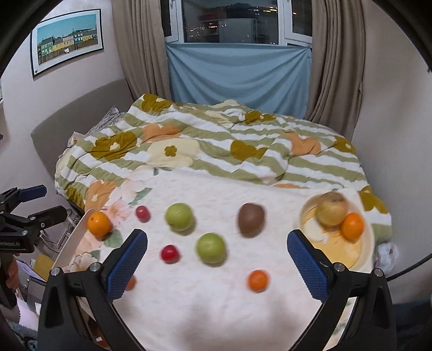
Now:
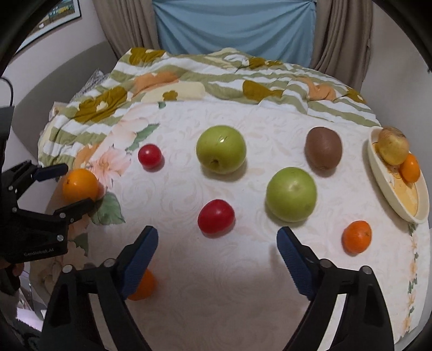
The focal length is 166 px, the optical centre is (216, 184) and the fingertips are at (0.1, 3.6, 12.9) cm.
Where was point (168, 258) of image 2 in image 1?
[143, 270]
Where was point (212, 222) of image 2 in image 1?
[166, 256]
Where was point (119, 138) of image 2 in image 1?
[125, 193]
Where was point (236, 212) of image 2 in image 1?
[182, 253]
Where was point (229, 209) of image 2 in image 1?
[177, 250]
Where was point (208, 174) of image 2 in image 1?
[171, 230]
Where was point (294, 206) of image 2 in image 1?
[204, 255]
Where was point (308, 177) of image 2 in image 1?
[219, 240]
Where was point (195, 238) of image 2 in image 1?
[158, 262]
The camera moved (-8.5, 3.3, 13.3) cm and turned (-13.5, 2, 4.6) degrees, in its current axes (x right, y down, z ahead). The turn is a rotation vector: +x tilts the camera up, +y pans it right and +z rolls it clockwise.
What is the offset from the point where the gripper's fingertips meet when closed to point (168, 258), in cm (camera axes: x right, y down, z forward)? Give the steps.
In image 1: (143, 270)
Lens distortion: too large to triangulate
Depth by eye ≈ 14.5 cm
Right of the camera ≈ -4.6 cm
Down from the camera ≈ 7.2 cm
From the fingertips = (right, down, depth) − fingertips = (-4.6, 7.2, 14.5) − (0.1, 3.6, 12.9) = (-4.7, 3.6, 1.6) cm
Would the fingertips close on that exact spot? no
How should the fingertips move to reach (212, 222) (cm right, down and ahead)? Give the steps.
In image 1: (166, 256)
Lens distortion: too large to triangulate
Depth by eye ≈ 14.1 cm
Right of the camera = (x − centre x) × depth ÷ focal length = (212 − 216) × 14.1 ÷ 166 = -0.3 cm
Down from the camera = (y − centre y) × depth ÷ focal length = (222 − 184) × 14.1 ÷ 166 = 3.2 cm
From the fingertips = (right, down, depth) − fingertips = (-0.3, 3.2, 14.1) − (0.1, 3.6, 12.9) = (-0.4, -0.4, 1.2) cm
Would the fingertips close on that exact spot? maybe
